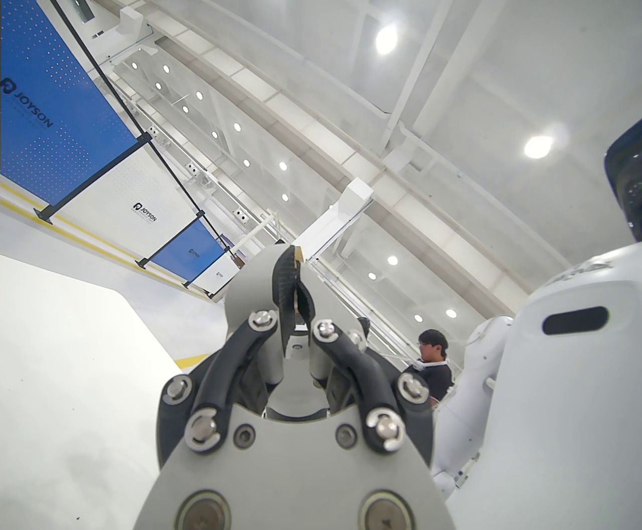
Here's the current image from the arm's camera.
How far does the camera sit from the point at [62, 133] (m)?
1.48
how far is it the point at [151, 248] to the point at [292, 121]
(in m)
4.46
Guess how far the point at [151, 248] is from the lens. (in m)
3.11
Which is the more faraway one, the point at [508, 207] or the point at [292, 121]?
point at [292, 121]
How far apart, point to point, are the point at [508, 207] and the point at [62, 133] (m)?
6.09
